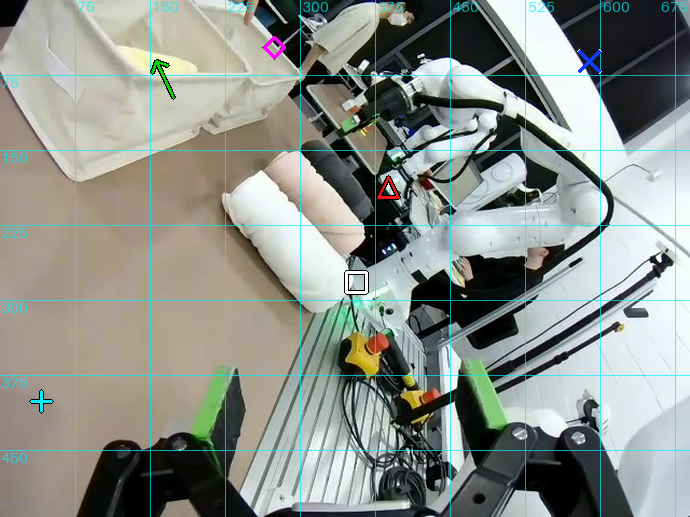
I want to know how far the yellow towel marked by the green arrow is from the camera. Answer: Depth: 42.7 centimetres.
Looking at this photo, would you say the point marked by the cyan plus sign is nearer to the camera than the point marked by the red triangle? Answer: Yes
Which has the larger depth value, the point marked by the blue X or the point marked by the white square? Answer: The point marked by the blue X, by depth.
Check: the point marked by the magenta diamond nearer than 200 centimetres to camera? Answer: Yes
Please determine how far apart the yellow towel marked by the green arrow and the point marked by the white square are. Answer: About 78.7 centimetres, straight-line.
